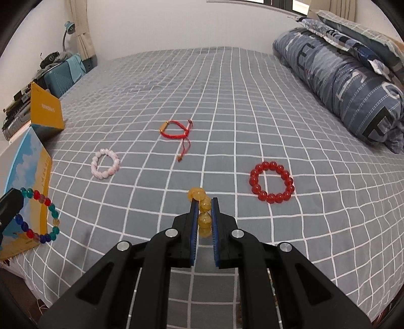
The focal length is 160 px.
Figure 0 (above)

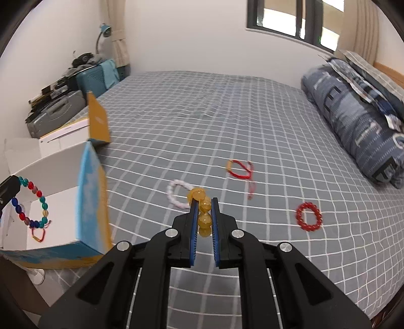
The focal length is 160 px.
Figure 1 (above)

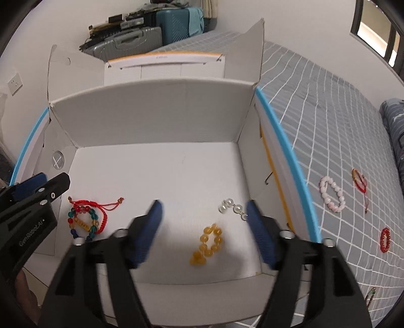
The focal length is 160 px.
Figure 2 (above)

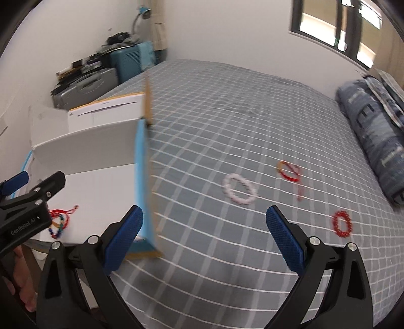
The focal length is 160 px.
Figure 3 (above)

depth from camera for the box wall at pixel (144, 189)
Roughly 7.5 inches from the viewpoint.
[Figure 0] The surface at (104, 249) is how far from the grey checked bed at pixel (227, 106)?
Close to 16.3 inches.
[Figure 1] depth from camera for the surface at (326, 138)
The surface at (326, 138) sits about 22.4 inches away.
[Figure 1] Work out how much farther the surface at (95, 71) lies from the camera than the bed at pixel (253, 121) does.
Depth difference is 5.8 inches.
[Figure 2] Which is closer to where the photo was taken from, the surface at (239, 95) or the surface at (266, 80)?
Closer: the surface at (239, 95)
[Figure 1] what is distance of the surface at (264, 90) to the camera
It's 33.2 inches away.
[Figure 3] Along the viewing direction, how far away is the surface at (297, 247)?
Looks like 2.5 inches.
